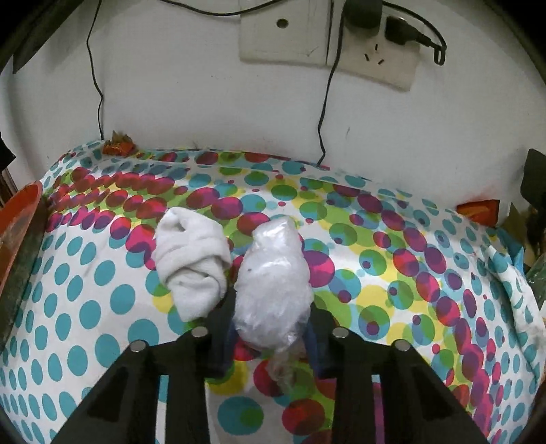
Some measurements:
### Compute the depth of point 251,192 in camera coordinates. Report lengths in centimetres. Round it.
20 centimetres

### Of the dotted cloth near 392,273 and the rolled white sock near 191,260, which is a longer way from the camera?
The dotted cloth

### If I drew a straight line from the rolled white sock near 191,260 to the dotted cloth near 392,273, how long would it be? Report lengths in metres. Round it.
0.15 metres

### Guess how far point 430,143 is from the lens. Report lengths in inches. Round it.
6 inches

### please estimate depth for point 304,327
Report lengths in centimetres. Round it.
9 centimetres

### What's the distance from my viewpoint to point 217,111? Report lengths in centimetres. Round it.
21 centimetres

